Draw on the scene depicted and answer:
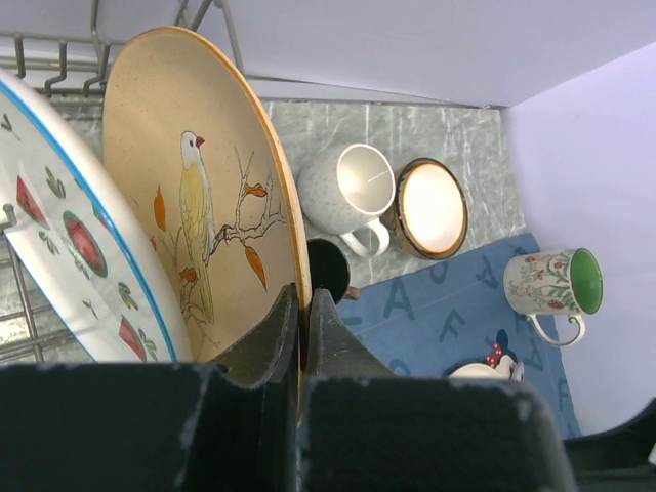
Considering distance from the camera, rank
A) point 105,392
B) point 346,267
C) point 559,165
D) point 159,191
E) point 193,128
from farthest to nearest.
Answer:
point 559,165 > point 346,267 > point 159,191 > point 193,128 > point 105,392

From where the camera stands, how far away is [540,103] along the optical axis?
714 mm

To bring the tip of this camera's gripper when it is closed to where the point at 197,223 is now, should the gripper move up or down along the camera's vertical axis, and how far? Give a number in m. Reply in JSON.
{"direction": "up", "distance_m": 0.030}

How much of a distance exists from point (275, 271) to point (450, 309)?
468 millimetres

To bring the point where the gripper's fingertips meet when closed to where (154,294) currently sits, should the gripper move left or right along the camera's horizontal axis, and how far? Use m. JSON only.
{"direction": "left", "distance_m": 0.064}

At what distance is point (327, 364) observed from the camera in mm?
79

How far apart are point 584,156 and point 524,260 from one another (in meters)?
0.209

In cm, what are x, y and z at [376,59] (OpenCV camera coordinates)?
(6.0, -22.8, 48.2)

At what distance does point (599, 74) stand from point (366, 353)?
29.88 inches

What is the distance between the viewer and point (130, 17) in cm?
33.2

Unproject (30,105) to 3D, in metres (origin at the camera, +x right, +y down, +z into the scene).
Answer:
(-0.112, -0.054, 0.150)

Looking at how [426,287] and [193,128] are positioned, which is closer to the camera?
[193,128]

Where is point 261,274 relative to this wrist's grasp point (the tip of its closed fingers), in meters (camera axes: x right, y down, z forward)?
(-0.022, -0.007, 0.026)

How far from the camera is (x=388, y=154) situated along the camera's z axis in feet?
1.848

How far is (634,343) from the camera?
0.662 m

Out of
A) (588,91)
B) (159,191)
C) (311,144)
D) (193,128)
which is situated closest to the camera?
(193,128)

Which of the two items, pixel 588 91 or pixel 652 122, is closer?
pixel 652 122

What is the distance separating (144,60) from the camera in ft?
0.648

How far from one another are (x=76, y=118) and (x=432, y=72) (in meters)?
0.432

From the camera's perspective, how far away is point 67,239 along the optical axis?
0.244 m

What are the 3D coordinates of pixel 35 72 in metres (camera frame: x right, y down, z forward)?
(-0.245, -0.149, 0.334)

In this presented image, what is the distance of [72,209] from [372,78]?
42.9 cm

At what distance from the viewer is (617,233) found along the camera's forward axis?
654 millimetres

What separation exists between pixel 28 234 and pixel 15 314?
77 mm

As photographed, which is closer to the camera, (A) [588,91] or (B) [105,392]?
(B) [105,392]

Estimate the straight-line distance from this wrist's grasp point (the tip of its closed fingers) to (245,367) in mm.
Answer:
74

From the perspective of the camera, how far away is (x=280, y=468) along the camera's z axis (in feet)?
0.233
